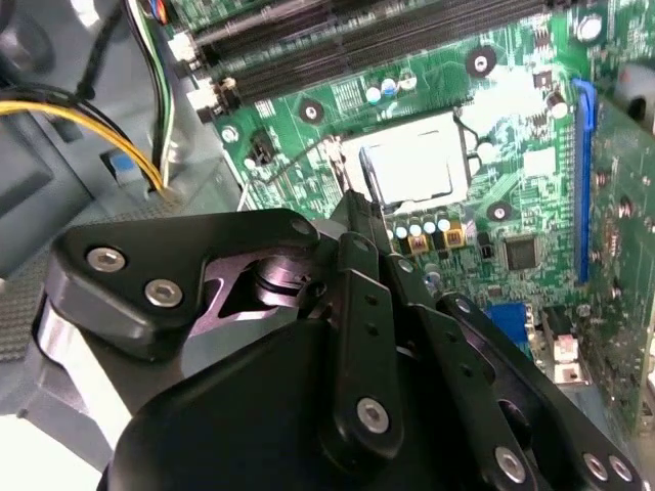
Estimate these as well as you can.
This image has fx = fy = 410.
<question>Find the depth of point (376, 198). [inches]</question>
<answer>8.1 inches</answer>
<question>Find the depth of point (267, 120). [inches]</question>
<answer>7.7 inches</answer>
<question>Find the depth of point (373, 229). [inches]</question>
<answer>5.6 inches</answer>
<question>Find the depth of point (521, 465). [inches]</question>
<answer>2.6 inches</answer>
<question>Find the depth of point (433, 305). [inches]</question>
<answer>4.5 inches</answer>
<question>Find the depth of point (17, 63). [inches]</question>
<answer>8.2 inches</answer>
